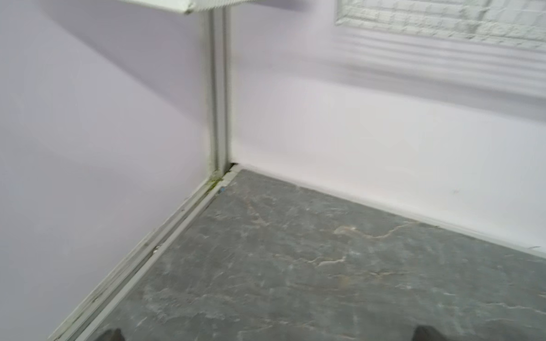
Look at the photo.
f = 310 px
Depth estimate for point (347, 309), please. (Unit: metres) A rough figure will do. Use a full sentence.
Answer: In camera coordinates, point (347, 309) has a depth of 0.35 metres.
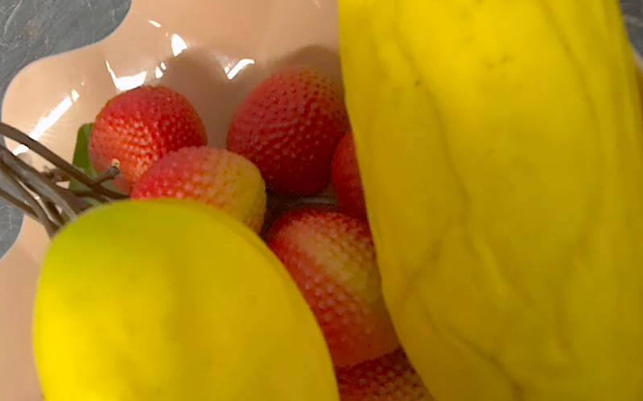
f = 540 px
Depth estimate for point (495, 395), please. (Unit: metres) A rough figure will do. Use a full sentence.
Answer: In camera coordinates, point (495, 395) has a depth of 0.10 metres.
